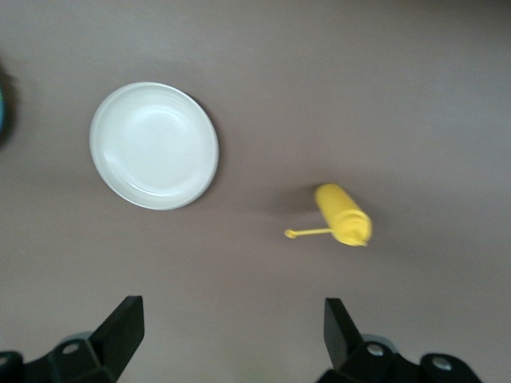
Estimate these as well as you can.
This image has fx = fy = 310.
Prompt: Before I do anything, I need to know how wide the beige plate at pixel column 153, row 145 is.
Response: 0.203 m

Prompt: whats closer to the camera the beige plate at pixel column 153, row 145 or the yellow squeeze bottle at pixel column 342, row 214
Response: the yellow squeeze bottle

